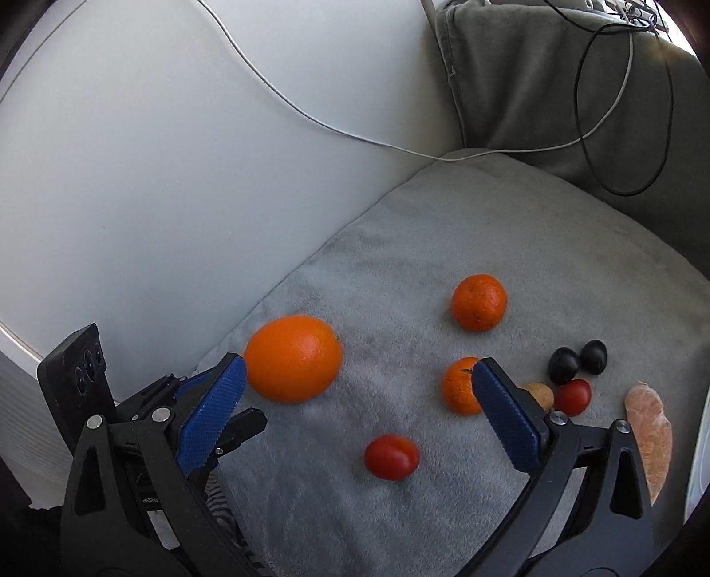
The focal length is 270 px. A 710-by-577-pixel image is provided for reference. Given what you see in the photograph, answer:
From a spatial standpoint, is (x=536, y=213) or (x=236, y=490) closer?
(x=236, y=490)

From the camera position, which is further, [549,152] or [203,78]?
[549,152]

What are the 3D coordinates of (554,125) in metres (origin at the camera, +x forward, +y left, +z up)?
(0.197, -0.210, 0.164)

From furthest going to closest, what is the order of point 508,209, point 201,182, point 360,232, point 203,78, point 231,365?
point 360,232, point 508,209, point 201,182, point 203,78, point 231,365

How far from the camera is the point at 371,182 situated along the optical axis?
0.968 ft

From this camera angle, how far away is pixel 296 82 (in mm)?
191

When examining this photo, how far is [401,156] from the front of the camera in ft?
0.97

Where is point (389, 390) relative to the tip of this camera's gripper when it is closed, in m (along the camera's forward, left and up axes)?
(0.045, -0.021, -0.038)

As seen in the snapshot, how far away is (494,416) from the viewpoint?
81 millimetres

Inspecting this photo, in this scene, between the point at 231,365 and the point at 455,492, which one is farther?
the point at 455,492

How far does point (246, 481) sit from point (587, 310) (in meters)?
0.29

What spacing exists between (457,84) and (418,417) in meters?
0.34

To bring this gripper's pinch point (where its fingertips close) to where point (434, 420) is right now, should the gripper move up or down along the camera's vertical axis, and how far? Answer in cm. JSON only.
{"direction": "down", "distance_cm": 5.1}

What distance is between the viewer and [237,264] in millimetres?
253

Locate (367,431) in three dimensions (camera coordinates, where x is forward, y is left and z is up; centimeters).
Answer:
(16.1, -0.7, -9.9)

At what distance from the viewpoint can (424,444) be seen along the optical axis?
5.65 inches

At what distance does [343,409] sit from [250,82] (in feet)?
0.87

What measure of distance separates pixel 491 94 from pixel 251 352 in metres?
0.35

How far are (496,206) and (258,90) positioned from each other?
243 millimetres

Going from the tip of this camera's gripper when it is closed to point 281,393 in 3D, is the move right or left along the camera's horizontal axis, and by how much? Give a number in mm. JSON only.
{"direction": "left", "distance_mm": 49}

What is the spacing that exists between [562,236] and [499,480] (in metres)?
0.20

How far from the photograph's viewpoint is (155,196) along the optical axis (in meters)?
0.17

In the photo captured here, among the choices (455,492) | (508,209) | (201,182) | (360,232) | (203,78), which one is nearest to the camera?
(455,492)

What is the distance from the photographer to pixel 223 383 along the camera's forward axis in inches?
3.34

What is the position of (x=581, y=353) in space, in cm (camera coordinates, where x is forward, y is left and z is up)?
(13.4, -15.2, -5.0)

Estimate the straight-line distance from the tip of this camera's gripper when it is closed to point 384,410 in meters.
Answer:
0.06

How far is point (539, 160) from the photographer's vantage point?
247mm
